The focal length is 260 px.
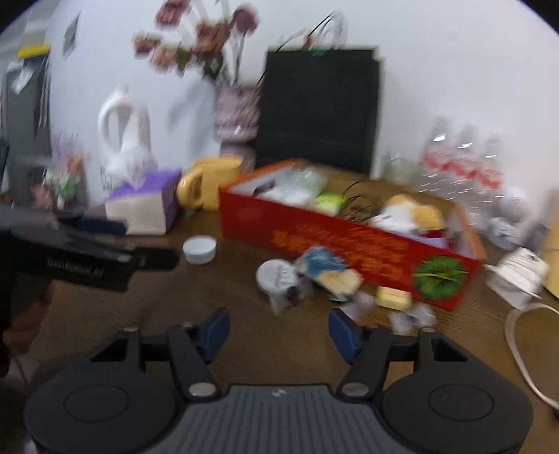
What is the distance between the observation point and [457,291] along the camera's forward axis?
0.748ft

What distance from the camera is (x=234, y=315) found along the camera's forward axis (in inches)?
9.13

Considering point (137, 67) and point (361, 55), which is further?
point (137, 67)

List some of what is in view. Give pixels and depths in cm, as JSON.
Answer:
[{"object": "red cardboard box", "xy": [349, 244], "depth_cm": 27.0}, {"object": "white cap", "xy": [200, 248], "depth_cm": 29.6}, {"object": "round white lid", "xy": [276, 276], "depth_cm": 26.2}, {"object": "blue-and-yellow packet", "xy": [324, 265], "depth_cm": 26.4}, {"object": "small yellow block", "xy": [392, 297], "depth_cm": 24.6}]

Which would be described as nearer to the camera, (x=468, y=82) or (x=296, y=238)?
(x=296, y=238)

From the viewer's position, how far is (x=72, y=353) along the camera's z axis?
164 millimetres

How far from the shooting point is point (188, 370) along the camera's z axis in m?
0.063

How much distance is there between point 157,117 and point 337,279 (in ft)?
3.124

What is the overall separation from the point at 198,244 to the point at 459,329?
313 millimetres

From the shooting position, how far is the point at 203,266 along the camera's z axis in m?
0.293

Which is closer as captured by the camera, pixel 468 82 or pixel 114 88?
pixel 468 82

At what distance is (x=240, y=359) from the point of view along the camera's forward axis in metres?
0.190

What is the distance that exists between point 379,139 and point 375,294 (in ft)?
1.359

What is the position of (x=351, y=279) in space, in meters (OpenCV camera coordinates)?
(0.072, 0.028, 0.255)

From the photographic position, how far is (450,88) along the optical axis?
38.0 centimetres

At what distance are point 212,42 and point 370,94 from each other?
33.5 centimetres

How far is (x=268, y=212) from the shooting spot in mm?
301

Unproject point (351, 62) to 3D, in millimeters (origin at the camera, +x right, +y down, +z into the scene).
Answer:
(134, -355, 378)
